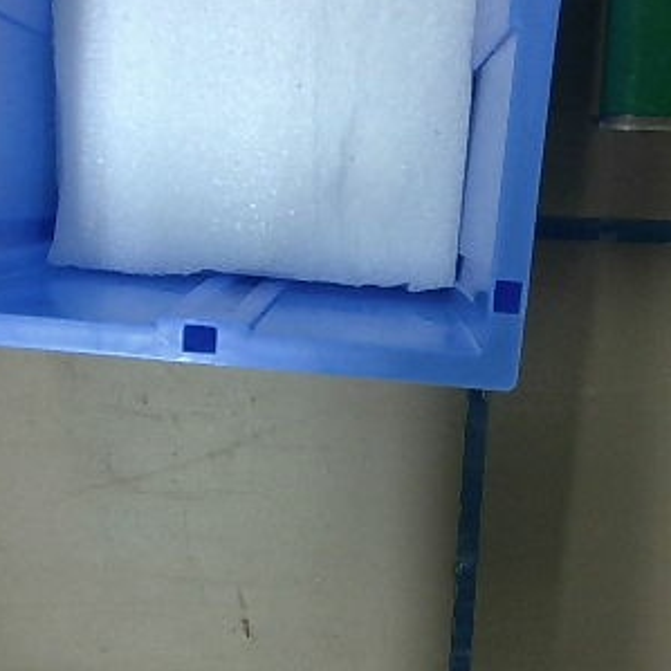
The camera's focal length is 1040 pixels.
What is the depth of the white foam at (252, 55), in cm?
40.8
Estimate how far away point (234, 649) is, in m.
0.491
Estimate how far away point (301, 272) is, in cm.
42.3
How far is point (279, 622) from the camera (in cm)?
48.8
